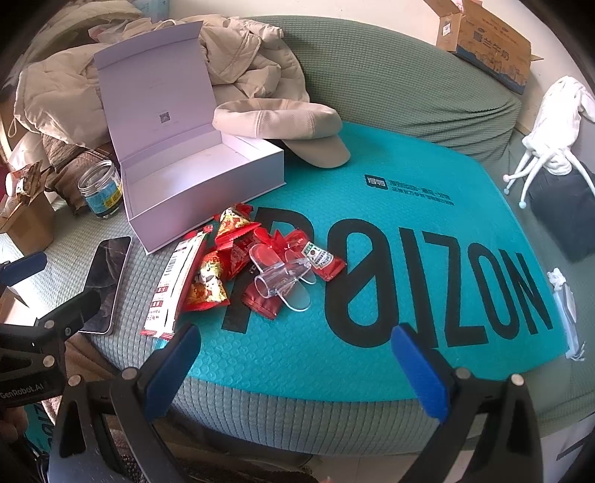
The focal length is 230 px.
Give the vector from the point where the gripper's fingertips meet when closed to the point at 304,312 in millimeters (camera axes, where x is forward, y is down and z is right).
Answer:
(88, 17, 7)

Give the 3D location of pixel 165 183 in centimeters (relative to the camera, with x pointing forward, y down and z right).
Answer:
(33.8, -12.8, -22.5)

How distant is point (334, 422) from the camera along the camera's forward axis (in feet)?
0.51

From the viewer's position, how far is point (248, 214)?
0.29m

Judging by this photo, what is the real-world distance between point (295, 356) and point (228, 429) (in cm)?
9.9

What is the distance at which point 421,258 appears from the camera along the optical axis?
0.27 meters

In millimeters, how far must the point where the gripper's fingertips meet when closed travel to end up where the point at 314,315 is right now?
91

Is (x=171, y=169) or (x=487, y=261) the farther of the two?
(x=171, y=169)

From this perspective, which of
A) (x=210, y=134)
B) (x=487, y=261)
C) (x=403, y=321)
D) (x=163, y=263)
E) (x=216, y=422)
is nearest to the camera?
(x=216, y=422)

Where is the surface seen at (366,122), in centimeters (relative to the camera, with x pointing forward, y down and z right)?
(56.1, -39.2, 20.8)

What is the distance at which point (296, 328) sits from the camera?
0.678ft

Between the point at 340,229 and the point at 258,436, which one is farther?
the point at 340,229

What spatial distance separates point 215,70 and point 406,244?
20.61 inches

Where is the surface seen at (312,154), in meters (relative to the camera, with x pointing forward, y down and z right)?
(0.343, -0.165, 0.027)

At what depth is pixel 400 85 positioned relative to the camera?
44.5cm

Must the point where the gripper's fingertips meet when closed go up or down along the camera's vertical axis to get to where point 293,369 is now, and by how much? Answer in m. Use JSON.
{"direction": "down", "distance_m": 0.061}

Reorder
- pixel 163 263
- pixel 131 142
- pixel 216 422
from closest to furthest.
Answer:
pixel 216 422
pixel 163 263
pixel 131 142

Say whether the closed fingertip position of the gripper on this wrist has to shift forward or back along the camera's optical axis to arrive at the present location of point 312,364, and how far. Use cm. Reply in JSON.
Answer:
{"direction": "forward", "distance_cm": 5.6}

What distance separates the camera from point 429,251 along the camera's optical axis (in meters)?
0.28

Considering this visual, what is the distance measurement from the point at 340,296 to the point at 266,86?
47.3 centimetres

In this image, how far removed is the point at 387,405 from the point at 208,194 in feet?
0.97

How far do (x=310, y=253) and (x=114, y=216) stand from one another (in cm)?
33.3

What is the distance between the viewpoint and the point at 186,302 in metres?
0.20

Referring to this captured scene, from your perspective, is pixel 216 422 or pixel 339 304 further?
pixel 339 304

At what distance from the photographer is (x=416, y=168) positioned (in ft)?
1.35

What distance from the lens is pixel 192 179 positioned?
341 mm

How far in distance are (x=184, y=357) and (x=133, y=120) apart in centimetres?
43.4
